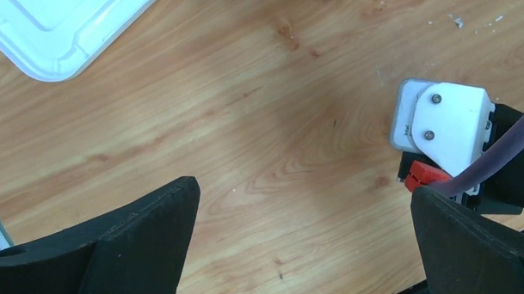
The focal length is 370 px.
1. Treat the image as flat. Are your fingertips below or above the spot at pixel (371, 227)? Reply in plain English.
The fingertips appear above the spot at pixel (371, 227) in the image.
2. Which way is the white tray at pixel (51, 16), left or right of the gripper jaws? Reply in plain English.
Left.
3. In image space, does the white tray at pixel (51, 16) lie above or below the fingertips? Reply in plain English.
The white tray at pixel (51, 16) appears above the fingertips in the picture.
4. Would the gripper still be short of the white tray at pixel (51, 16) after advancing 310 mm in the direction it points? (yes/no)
no
